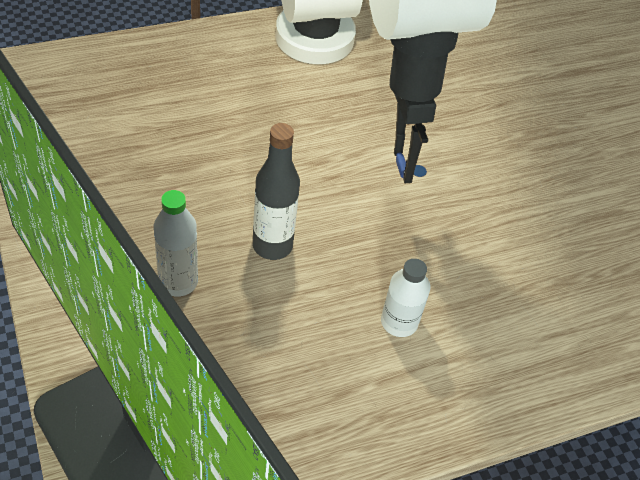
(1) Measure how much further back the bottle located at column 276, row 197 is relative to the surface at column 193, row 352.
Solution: It's 21.0 inches farther away.
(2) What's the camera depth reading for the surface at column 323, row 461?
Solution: It's roughly 42.7 inches from the lens.
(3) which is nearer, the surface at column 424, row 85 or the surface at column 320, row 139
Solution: The surface at column 424, row 85 sits closer.
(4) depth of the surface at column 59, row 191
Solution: The camera is 31.2 inches from the surface at column 59, row 191.
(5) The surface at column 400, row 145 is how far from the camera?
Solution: Depth: 48.4 inches.
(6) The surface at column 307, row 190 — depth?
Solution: Its depth is about 53.6 inches.
